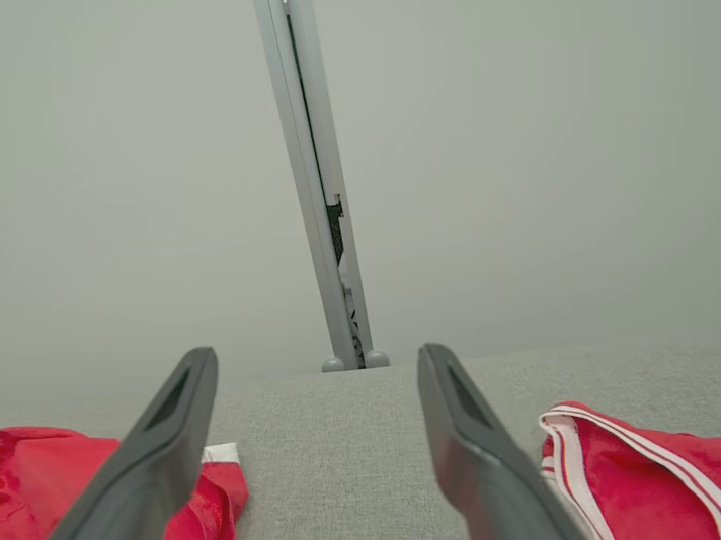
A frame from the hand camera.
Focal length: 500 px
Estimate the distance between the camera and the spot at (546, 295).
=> roughly 760 mm
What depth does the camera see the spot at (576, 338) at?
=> roughly 774 mm
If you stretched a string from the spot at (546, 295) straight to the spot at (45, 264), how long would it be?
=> roughly 786 mm
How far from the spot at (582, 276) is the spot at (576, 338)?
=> roughly 97 mm
